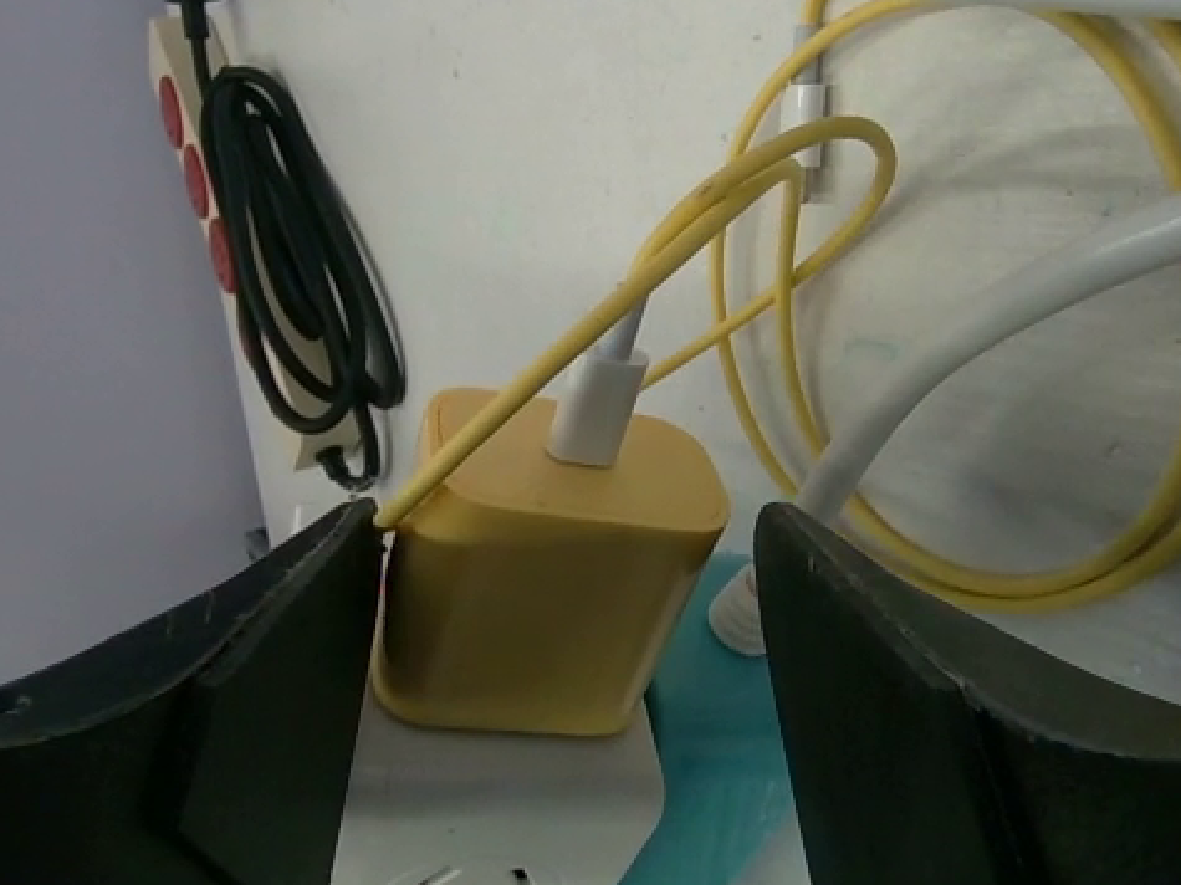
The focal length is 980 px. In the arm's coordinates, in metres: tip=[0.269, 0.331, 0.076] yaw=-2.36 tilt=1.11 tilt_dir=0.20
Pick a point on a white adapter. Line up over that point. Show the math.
White adapter: at (488, 843)
Where the gripper would land: (852, 449)
Gap right in the picture ≈ 0.011 m (measured in the arm's xy plane; from this camera angle, the point appears left of the landing spot)
Gap up in the picture ≈ -0.042 m
Picture right, in the arm's axes = (cos(yaw), sin(yaw)) = (cos(-2.36), sin(-2.36)) = (-0.710, -0.704)
Picture up, in the arm's axes = (-sin(yaw), cos(yaw)) = (0.704, -0.710)
Move = gap right × picture right + gap up × picture up = 0.011 × (-0.710, -0.704) + (-0.042) × (0.704, -0.710) = (-0.037, 0.022) m
Target = tip + move = (0.269, 0.331) + (-0.037, 0.022) = (0.232, 0.353) m
Length of the move = √((-0.037)² + 0.022²) = 0.043 m
Lined up before the move (within 0.02 m)? 0.043 ≥ 0.02, so no
